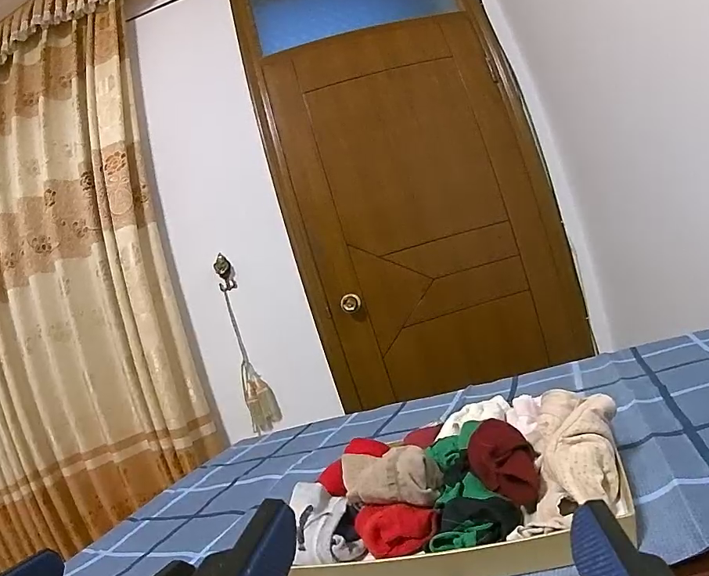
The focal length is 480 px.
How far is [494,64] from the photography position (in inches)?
59.24

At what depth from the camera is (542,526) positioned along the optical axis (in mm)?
234

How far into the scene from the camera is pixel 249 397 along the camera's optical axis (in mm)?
1530

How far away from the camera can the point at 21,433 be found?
1414 mm

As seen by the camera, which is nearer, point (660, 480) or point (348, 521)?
point (660, 480)

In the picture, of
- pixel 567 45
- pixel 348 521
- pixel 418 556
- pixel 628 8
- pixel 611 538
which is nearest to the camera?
pixel 611 538

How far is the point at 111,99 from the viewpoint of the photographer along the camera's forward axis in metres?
1.440

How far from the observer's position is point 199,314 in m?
1.556

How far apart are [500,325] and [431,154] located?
0.606 meters

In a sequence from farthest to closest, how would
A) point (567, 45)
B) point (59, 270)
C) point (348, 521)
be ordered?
point (59, 270) → point (567, 45) → point (348, 521)

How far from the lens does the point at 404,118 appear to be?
1.530m

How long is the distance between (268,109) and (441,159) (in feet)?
1.983

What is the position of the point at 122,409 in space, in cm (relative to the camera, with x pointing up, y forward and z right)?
(-37.0, 146.2, -80.1)

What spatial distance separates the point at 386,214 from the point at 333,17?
793 millimetres

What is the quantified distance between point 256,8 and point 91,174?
2.729ft

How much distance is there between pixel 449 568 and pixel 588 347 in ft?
4.678

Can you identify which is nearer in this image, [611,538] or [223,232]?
[611,538]

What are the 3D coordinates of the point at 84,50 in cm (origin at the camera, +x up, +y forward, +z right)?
(93.5, 145.2, -103.8)

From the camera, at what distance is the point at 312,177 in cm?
154.5

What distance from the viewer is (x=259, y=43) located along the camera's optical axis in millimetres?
1574

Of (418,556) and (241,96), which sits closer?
(418,556)

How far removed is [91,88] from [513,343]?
1.744 m

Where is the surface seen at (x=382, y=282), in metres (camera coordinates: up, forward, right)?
(0.019, 1.532, 0.088)
